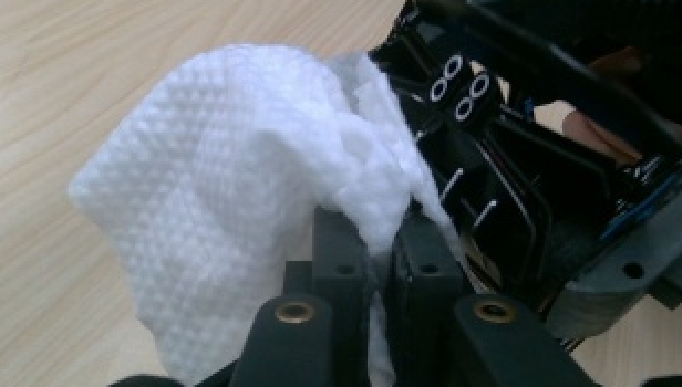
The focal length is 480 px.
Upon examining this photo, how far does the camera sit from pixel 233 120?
0.316 ft

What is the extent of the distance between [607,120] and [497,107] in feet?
0.060

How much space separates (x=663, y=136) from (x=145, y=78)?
269 millimetres

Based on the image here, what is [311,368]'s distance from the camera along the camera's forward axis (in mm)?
58

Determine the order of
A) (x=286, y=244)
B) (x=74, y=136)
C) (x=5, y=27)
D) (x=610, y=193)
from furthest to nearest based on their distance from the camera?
1. (x=5, y=27)
2. (x=74, y=136)
3. (x=286, y=244)
4. (x=610, y=193)

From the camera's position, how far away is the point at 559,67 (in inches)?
3.33

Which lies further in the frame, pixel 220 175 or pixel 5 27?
pixel 5 27

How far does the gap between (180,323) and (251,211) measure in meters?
0.036

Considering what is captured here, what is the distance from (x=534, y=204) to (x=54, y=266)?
190 millimetres

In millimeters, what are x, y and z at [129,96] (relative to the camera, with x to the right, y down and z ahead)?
(-120, -55, 267)

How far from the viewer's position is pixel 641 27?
13.7 cm

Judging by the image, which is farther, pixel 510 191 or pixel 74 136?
pixel 74 136

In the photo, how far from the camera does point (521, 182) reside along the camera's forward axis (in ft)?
0.281

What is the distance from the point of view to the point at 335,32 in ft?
1.230

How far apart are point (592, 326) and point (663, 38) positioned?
0.091m

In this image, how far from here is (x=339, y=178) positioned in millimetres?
90

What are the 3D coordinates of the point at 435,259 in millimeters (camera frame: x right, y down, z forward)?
(15, 11, 78)

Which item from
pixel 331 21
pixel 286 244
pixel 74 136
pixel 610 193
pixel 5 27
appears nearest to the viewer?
pixel 610 193

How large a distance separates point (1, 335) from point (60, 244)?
0.141 ft

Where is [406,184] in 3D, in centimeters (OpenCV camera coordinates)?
(1.2, -0.2, 9.1)

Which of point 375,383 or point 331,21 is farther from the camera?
point 331,21

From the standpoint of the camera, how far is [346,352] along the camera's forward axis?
76mm

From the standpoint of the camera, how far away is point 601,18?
14.1 cm
